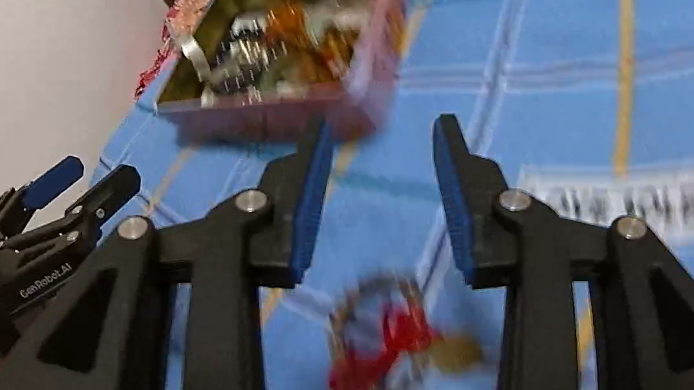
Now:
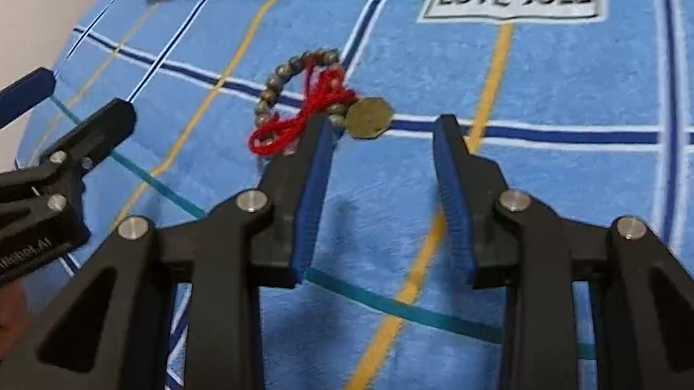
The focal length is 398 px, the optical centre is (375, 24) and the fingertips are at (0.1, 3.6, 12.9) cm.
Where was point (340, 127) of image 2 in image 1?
[426, 367]
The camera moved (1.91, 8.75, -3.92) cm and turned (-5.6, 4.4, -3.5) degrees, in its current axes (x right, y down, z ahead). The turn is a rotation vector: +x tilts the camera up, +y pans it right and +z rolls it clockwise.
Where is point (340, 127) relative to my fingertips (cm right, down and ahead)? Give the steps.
Same point in image 1: (426, 367)
Lens distortion: too large to triangulate
Estimated depth ≈ 17.6 cm
Right of the camera = (x − centre x) × depth ÷ focal length = (340 − 375) × 17.6 ÷ 398 = -1.5 cm
Down from the camera = (y − centre y) × depth ÷ focal length = (127 − 24) × 17.6 ÷ 398 = 4.6 cm
From the fingertips = (right, down, depth) − fingertips = (-1.5, 4.6, 17.6) − (0.1, 3.6, 12.9) = (-1.6, 1.0, 4.7) cm
Between the fingers? no
